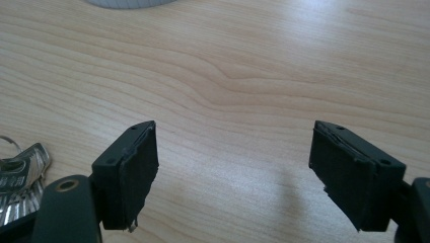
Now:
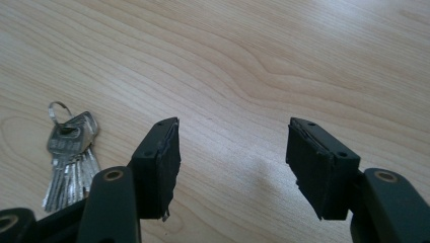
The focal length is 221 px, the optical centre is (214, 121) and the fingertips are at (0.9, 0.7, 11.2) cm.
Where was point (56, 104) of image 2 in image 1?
[2, 139]
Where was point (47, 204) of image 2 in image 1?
out of view
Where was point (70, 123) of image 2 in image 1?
[17, 157]
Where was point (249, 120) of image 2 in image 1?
[215, 128]
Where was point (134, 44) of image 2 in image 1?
[91, 70]
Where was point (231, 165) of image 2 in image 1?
[200, 177]
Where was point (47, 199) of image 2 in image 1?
out of view
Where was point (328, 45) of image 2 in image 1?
[285, 45]
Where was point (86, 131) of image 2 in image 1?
[34, 163]
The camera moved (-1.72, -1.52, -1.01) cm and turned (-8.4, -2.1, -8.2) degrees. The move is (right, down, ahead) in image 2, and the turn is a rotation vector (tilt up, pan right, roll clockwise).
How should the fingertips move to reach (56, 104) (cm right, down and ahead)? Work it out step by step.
In image 1: (2, 139)
Lens distortion: small
Without the rotation = (2, 139) rotated by (8.4, 2.1, 8.2) degrees = (17, 77)
Shift in x = 17 - 56 = -39 px
Pixels from centre = 17 - 214 = -197 px
Depth = (focal length * move right - pixels from centre * move ahead) / shift = (221 * (-1.72) - (-197) * (-1.01)) / (-39) = (-380.12 - 198.97) / (-39) = -579.09 / (-39) = 14.8 cm
Right of the camera = (x - centre x) * depth / focal length = (56 - 214) * 14.8 / 221 = -10.6 cm
Down from the camera = (y - centre y) * depth / focal length = (104 - 121) * 14.8 / 221 = -1.1 cm
Offset = (right, down, depth) - fingertips = (-10.6, -1.1, 14.8) - (0.9, 0.7, 11.2) = (-11.5, -1.8, 3.6) cm
If I closed now, would that point be between the fingertips? no
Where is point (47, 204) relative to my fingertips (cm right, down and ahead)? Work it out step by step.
In image 1: out of view, so can't triangulate
Estimated depth: about 12.4 cm
Right of the camera = (x - centre x) * depth / focal length = (47 - 214) * 12.4 / 221 = -9.4 cm
Down from the camera = (y - centre y) * depth / focal length = (204 - 121) * 12.4 / 221 = 4.7 cm
Offset = (right, down, depth) - fingertips = (-9.4, 4.7, 12.4) - (0.9, 0.7, 11.2) = (-10.3, 4.0, 1.2) cm
If I closed now, would that point be between the fingertips? no
